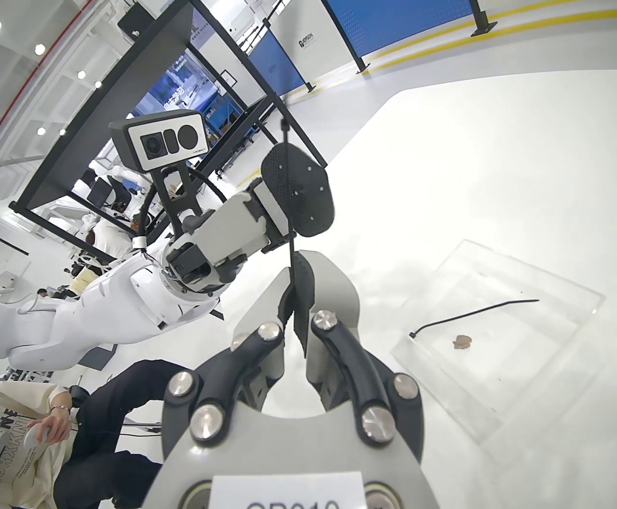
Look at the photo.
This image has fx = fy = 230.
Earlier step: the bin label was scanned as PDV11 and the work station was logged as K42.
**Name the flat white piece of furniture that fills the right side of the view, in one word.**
Table

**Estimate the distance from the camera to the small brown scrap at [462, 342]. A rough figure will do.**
The small brown scrap at [462, 342] sits 19 centimetres from the camera.

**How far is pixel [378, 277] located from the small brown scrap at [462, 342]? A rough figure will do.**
The distance separating pixel [378, 277] and the small brown scrap at [462, 342] is roughly 11 centimetres.

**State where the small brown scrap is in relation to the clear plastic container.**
The small brown scrap is in the clear plastic container.

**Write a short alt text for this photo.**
A robot gripper works over a white surface with another robot arm and a seated person nearby.

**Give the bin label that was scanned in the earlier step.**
PDV11

